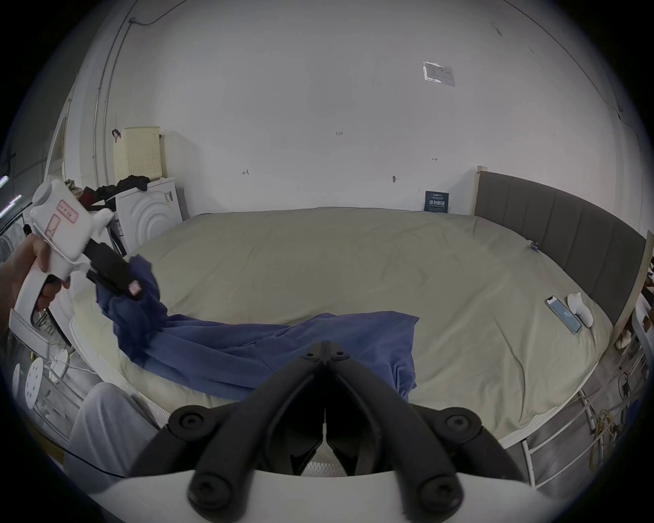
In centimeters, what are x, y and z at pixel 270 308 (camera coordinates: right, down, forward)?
(-11.2, 9.3, 36.6)

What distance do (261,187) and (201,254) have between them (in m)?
0.773

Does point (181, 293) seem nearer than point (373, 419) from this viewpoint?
No

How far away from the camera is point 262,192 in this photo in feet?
4.022

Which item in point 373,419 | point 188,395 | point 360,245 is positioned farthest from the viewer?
point 360,245

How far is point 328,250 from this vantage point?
590 millimetres

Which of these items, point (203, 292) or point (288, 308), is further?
point (203, 292)

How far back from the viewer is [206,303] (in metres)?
0.374

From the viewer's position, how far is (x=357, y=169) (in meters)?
1.099

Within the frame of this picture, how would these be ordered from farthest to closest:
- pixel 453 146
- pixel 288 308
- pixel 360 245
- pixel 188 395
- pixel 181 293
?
1. pixel 453 146
2. pixel 360 245
3. pixel 181 293
4. pixel 288 308
5. pixel 188 395

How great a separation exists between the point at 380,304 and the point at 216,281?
408 mm

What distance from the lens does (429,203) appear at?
3.724 feet

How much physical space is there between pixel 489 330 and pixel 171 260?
3.137ft

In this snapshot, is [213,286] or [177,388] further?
[213,286]

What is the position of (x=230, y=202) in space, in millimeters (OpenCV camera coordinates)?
(-716, -439, 1277)

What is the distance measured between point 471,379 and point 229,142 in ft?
5.269

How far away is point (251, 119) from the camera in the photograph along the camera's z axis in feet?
3.240

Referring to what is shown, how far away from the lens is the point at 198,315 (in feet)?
1.121

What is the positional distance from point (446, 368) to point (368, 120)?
1.245 meters

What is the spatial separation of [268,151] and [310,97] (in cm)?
44.4

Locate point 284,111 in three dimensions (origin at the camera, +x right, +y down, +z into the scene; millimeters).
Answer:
(-265, -946, 958)

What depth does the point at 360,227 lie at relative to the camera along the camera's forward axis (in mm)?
772

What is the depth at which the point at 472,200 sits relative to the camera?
3.515ft
